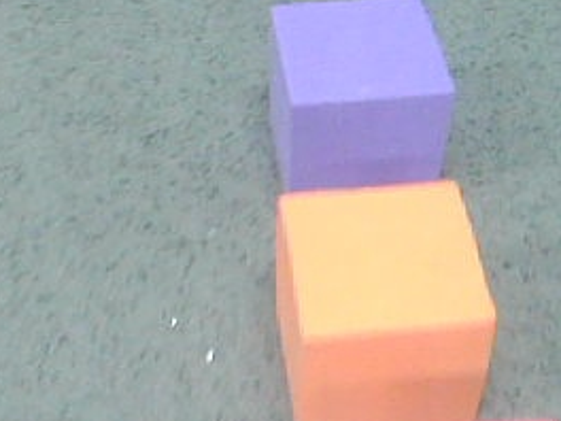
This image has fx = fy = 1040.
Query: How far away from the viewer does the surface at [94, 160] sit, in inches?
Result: Somewhere near 17.1 in.
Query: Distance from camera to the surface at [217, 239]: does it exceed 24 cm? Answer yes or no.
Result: Yes
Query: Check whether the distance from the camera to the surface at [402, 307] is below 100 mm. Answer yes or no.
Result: No
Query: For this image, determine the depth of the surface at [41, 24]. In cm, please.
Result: 49.6 cm or so.
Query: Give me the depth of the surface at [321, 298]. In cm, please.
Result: Approximately 30.7 cm.
